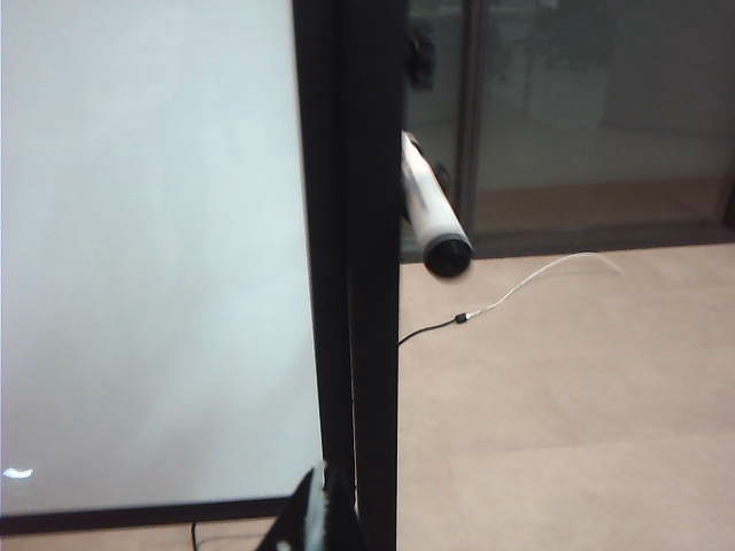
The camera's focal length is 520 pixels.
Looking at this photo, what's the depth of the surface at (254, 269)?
About 8.9 inches

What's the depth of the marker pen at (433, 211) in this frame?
About 7.0 inches

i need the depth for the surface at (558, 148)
About 69.5 inches

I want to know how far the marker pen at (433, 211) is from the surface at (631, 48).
About 69.4 inches

